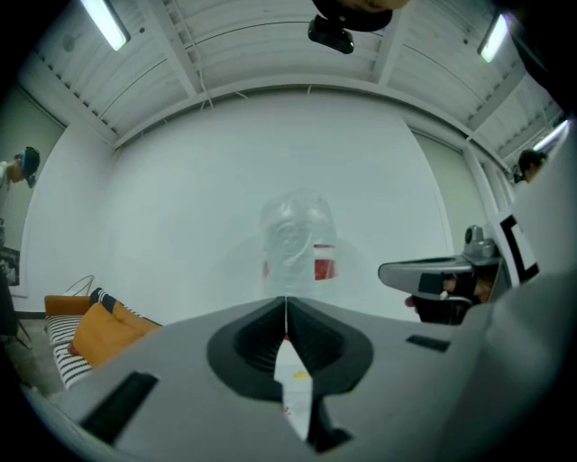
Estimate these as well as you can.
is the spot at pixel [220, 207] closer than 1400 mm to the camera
Yep.
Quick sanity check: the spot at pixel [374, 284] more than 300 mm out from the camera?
Yep.
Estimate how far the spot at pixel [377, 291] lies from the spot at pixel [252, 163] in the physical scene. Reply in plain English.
Somewhere around 1034 mm.
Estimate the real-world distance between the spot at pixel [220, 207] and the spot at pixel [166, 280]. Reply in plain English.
About 591 mm, straight-line.
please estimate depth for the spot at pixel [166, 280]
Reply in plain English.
657 mm.
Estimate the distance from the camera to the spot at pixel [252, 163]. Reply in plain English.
Approximately 814 mm.
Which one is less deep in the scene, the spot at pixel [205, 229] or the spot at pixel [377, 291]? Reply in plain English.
It looks like the spot at pixel [377, 291] is nearer.
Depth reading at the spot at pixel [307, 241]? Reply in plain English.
Around 379 mm.
